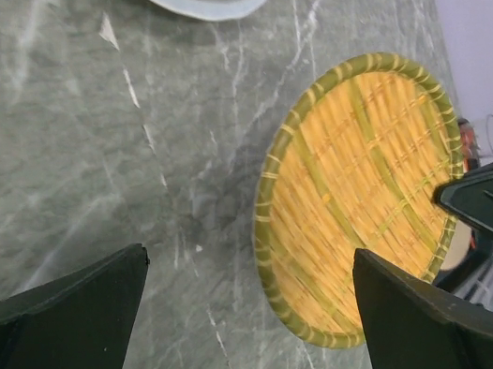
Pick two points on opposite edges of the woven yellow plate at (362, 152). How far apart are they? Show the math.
True size ≈ 16.9 cm
Edge pixels: (335, 347), (379, 53)
Size in pixels = sqrt((379 - 335)^2 + (347 - 53)^2) = 297 px
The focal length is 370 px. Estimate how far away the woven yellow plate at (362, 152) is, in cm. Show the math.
Distance from the camera = focal length * true size / size in pixels = 370 * 16.9 / 297 = 21.1 cm
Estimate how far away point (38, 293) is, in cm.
9.2
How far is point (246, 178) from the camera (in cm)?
31.2
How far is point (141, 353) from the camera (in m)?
0.239
